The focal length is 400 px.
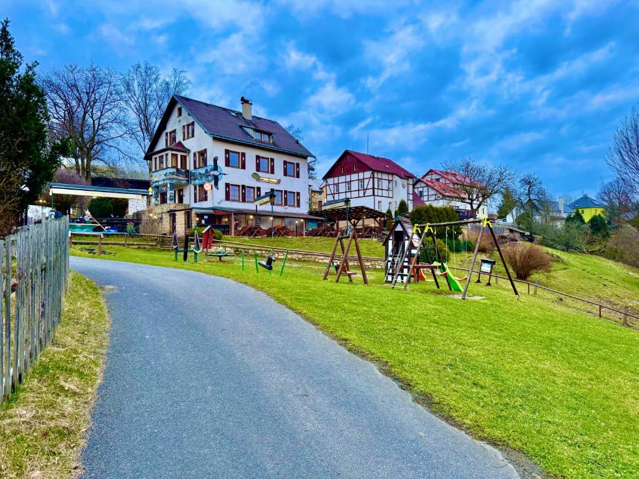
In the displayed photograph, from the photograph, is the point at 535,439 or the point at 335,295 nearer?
the point at 535,439

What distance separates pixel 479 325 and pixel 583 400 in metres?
3.62

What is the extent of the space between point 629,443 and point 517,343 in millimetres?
3520

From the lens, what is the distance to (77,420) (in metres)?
4.17

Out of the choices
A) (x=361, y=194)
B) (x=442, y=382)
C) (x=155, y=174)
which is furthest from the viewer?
(x=361, y=194)

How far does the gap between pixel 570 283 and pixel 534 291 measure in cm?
742

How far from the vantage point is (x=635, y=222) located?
2855 centimetres

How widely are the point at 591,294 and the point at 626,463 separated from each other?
74.7ft

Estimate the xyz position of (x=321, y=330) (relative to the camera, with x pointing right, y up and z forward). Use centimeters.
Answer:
(3, -180, 798)

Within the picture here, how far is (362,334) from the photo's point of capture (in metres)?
7.68

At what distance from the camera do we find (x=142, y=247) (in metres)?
25.8

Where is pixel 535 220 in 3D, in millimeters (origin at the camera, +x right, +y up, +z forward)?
(27819, 2456, 52000)

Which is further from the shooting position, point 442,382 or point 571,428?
point 442,382

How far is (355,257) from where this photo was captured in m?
24.8

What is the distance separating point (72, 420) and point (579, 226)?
53.7 metres

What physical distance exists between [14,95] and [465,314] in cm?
1396

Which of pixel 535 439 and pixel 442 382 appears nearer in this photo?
pixel 535 439

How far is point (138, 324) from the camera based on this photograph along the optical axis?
7715mm

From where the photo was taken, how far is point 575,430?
456 cm

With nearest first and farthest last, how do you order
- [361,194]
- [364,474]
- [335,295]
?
[364,474] → [335,295] → [361,194]

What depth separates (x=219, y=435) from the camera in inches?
160

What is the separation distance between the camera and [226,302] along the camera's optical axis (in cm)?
994

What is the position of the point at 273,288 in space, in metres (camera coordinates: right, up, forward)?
(-1.35, -1.44, 11.86)
